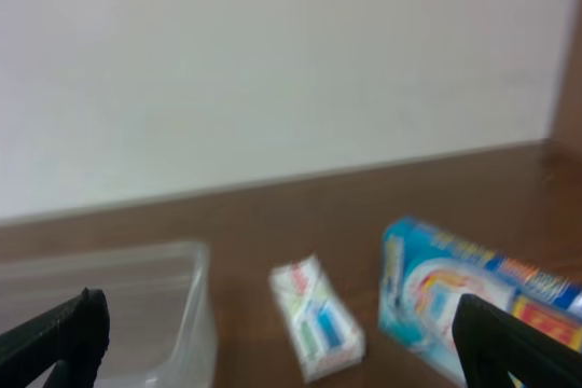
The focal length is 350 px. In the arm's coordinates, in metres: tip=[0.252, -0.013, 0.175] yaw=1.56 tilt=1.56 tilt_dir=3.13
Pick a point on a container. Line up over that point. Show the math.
Container: at (150, 278)
Spot straight below the gripper: below the picture
Offset right in the picture ≈ -0.188 m
Offset up in the picture ≈ 0.264 m
Picture right, in the arm's axes = (cos(yaw), sin(yaw)) = (cos(1.56), sin(1.56)) = (0.011, 1.000)
Picture up, in the arm's axes = (-sin(yaw), cos(yaw)) = (-1.000, 0.011)
Move = offset right × picture right + offset up × picture up = -0.188 × (0.011, 1.000) + 0.264 × (-1.000, 0.011) = (-0.266, -0.185) m
Goal = tip + move = (0.252, -0.013) + (-0.266, -0.185) = (-0.014, -0.198) m
Length of the move = √((-0.266)² + (-0.185)²) = 0.324 m
Lined up before moving (within 0.02 m)? 0.324 ≥ 0.02, so no
